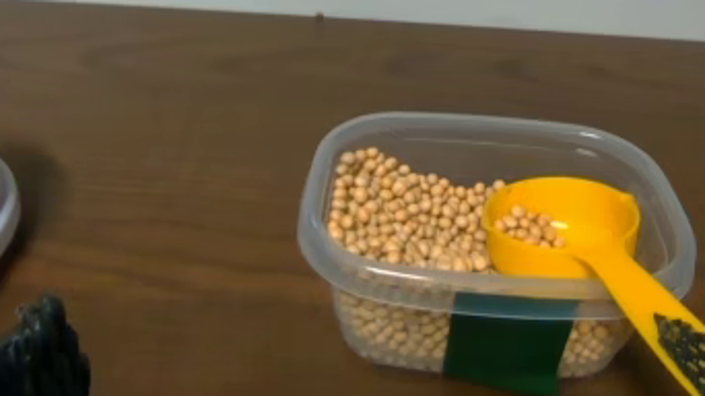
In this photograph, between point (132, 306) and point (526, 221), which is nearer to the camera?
point (526, 221)

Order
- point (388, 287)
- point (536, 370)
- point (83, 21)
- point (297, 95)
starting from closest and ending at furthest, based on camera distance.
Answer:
point (388, 287) → point (536, 370) → point (297, 95) → point (83, 21)

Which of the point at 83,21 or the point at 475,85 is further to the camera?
the point at 83,21

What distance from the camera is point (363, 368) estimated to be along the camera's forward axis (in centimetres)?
30.1

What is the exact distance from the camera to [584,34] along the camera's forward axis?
59.3 cm

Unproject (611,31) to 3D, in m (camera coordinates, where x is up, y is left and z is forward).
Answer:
(0.154, -0.242, 0.594)

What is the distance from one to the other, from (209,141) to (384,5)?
0.24 meters

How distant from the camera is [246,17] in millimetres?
595

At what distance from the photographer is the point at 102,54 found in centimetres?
53.4

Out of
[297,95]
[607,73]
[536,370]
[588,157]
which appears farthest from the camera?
[607,73]

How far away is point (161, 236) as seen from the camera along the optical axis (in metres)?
0.37

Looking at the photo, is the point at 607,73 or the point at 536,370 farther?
the point at 607,73

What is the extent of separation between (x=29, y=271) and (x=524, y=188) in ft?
0.80

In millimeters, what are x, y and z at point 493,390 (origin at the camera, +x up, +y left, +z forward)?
(-82, -61, 292)

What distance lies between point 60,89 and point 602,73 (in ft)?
1.38

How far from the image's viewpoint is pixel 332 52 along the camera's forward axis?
1.785 ft

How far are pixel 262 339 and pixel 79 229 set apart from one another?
0.419 ft

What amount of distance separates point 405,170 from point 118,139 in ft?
0.69

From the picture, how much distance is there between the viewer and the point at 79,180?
0.40 meters

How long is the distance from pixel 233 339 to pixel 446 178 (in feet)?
0.41

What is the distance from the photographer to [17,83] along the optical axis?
1.627 ft

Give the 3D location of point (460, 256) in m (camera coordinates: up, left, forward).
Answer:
(-0.024, -0.045, 0.277)

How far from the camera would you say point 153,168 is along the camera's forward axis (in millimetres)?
414
